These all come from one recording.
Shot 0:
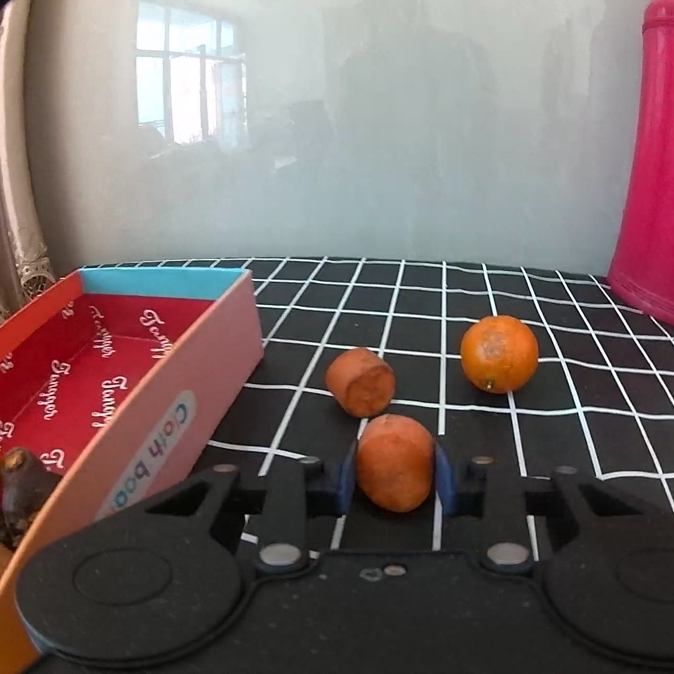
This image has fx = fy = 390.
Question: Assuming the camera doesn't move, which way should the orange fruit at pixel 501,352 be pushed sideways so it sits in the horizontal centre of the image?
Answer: left

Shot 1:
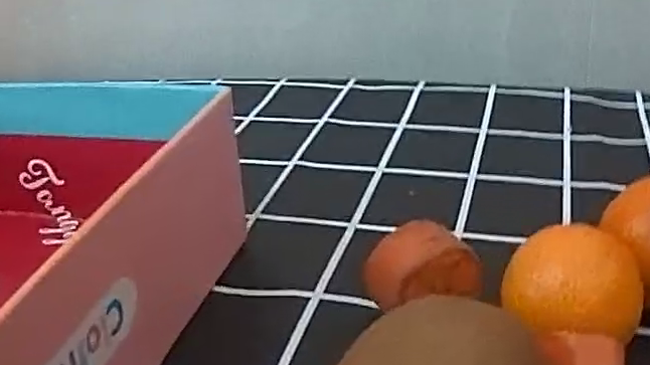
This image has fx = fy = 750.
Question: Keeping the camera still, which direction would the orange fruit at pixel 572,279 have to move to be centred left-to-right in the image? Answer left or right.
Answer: left

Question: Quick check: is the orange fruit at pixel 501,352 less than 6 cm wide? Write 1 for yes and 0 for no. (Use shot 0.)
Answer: 1

